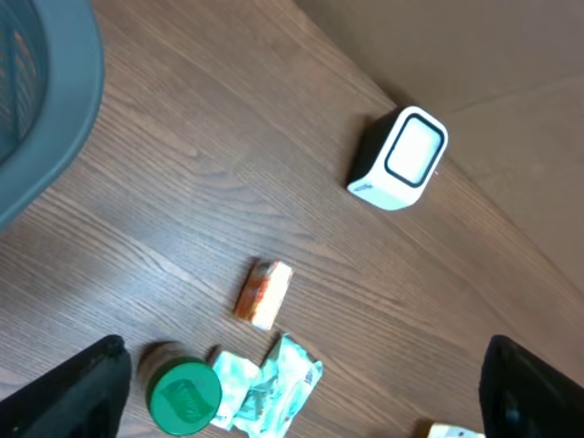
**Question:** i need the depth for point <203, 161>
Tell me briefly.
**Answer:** That's 18.1 inches.

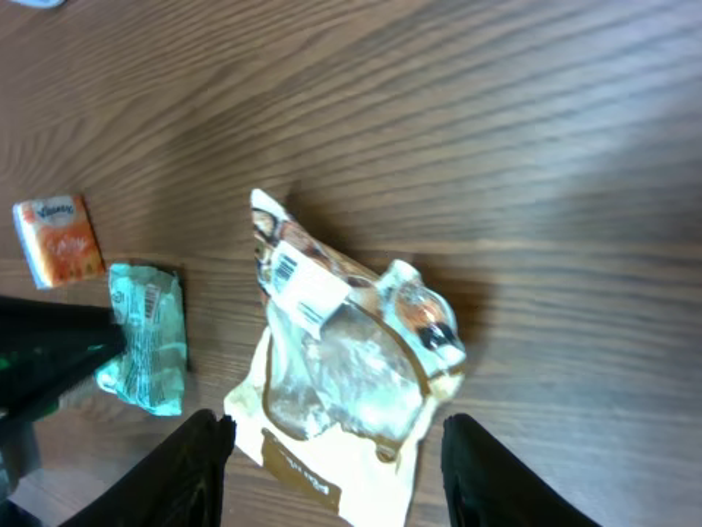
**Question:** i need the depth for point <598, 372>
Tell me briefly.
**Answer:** That's 8.8 inches.

